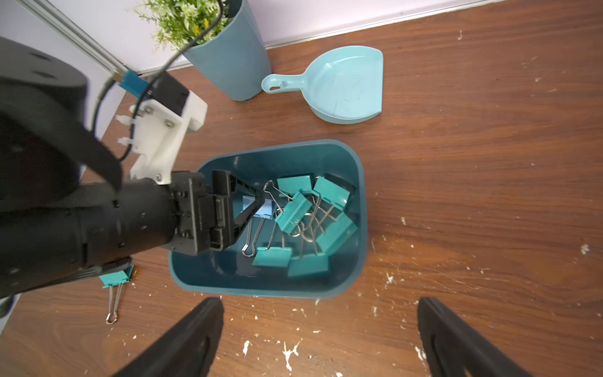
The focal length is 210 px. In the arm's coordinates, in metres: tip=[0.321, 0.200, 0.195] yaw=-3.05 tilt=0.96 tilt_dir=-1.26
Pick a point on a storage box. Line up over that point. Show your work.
Storage box: pixel (363, 212)
Spot straight below the gripper: (354, 305)
Gap right in the image: about 0.024 m
Gap up in the image: about 0.079 m
Image right, in the arm's axes = (cos(yaw), sin(yaw)) = (cos(-3.05), sin(-3.05)) = (-0.996, -0.091)
Image up, in the arm's axes = (-sin(yaw), cos(yaw)) = (0.091, -0.996)
Move = gap right * image right + gap up * image up = 0.024 * (-0.996, -0.091) + 0.079 * (0.091, -0.996) = (-0.017, -0.081) m
New position = tip + move = (0.321, 0.200) + (-0.017, -0.081) = (0.304, 0.119) m
Length of the move = sqrt((-0.017)^2 + (-0.081)^2) = 0.083 m
Lined up to begin with (within 0.02 m)? 0.083 >= 0.02, so no
